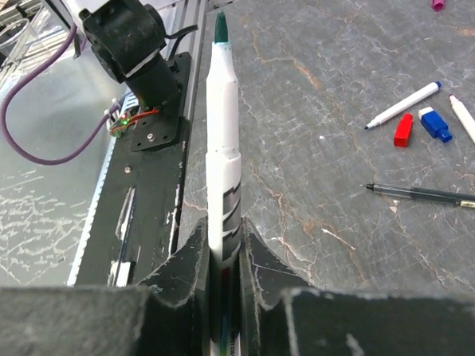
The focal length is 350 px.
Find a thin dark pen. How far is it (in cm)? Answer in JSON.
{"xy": [445, 197], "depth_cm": 27.6}
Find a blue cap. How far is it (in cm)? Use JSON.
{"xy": [434, 123], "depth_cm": 31.2}
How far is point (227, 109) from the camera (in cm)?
9.0
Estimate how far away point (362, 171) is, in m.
0.33
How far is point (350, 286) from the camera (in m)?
0.27
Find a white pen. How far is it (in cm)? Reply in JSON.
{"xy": [222, 129], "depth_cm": 9.2}
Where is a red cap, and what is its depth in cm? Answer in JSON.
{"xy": [402, 129], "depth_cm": 32.0}
